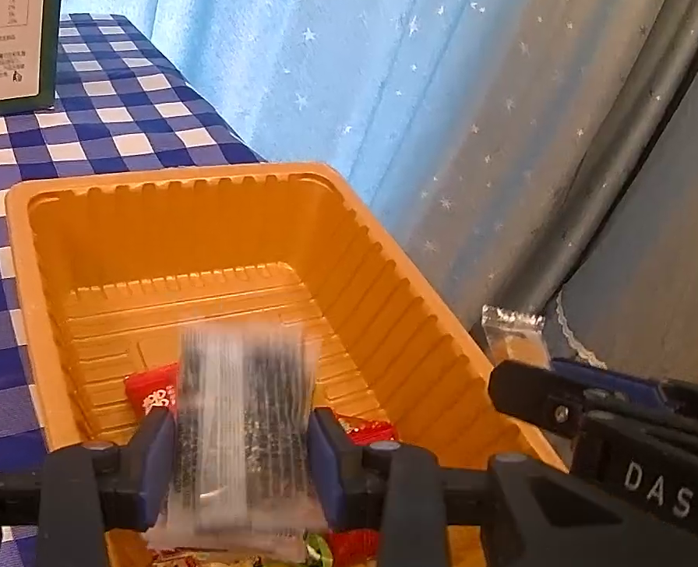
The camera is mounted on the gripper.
what is distance between the orange tray at (174, 179) and pixel (185, 305)
Report lengths in inches. Roughly is fine. Format: JSON
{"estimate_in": 3}

Please report the distance between the lens and the orange tray at (174, 179). Report lengths in inches. Roughly is fine. Format: JSON
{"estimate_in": 13}

Straight-line distance, pixel (194, 436) to pixel (86, 392) in inches? Roughly is fine. Format: JSON
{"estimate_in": 6}

quick check: pixel (468, 270) or pixel (12, 315) closer to cam? Format: JSON
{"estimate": "pixel (12, 315)"}

Which one's further back, pixel (693, 336) or pixel (194, 436)? Format: JSON
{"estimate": "pixel (693, 336)"}

